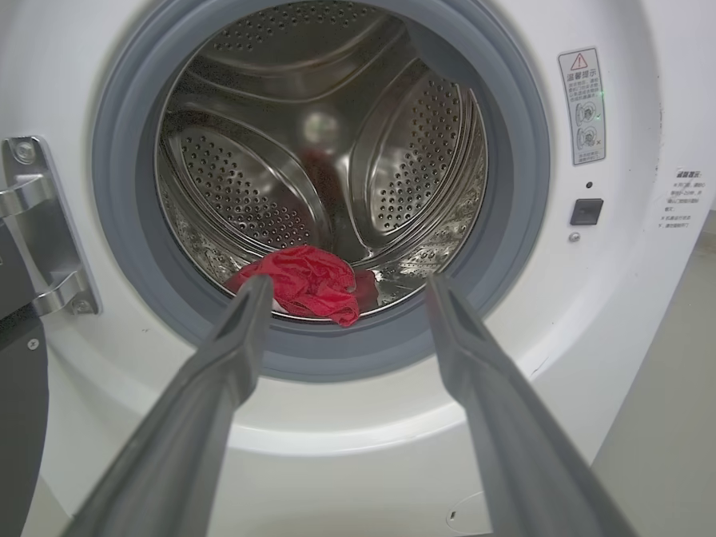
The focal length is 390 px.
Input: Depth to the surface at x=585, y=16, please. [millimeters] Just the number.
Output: 248
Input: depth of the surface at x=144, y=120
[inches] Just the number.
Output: 10.2
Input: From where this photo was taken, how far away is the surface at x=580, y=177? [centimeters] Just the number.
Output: 30.6
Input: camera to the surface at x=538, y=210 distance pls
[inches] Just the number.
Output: 12.4
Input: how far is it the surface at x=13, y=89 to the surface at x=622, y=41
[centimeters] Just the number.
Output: 39.9
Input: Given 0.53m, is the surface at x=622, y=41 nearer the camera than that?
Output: yes
